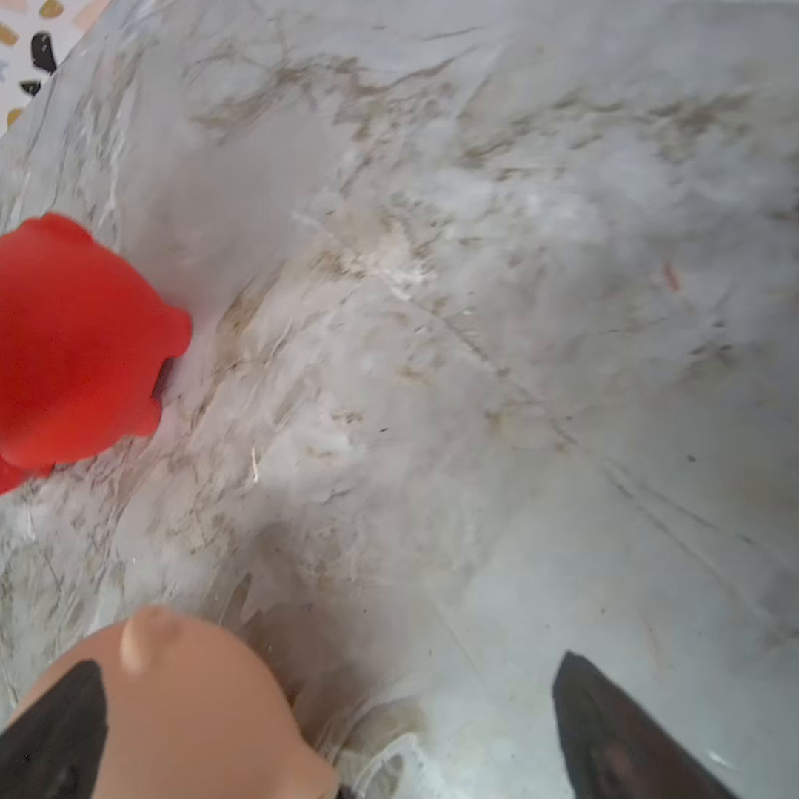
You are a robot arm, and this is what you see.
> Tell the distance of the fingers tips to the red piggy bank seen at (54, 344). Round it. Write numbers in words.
twenty centimetres
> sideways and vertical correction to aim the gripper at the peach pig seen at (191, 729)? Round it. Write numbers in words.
four centimetres left and six centimetres down
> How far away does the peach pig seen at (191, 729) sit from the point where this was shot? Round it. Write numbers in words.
fifteen centimetres
